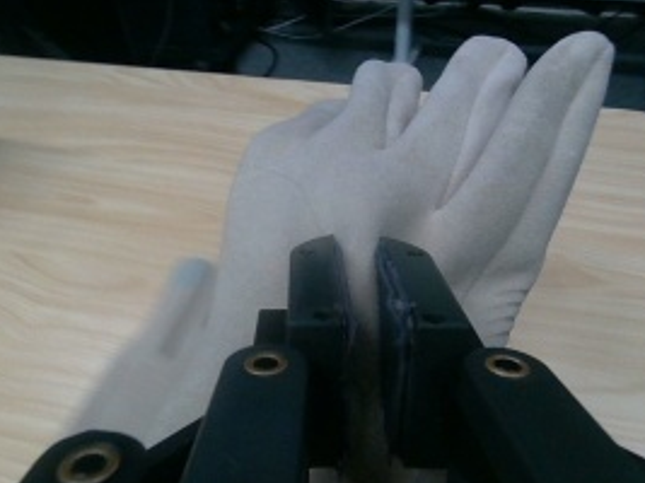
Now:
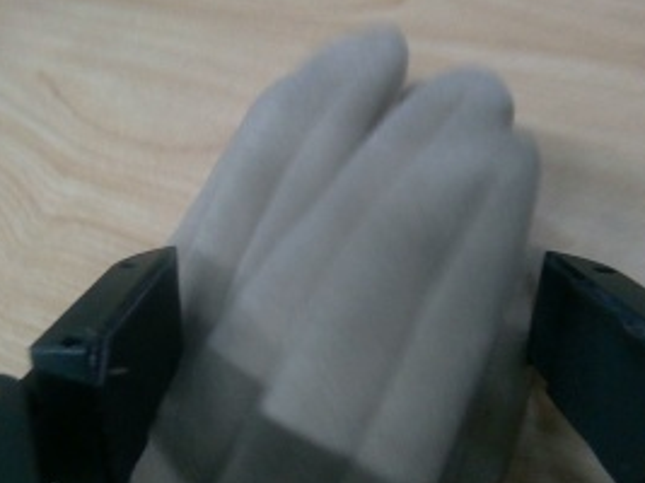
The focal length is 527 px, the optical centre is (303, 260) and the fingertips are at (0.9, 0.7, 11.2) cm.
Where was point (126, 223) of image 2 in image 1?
[87, 324]
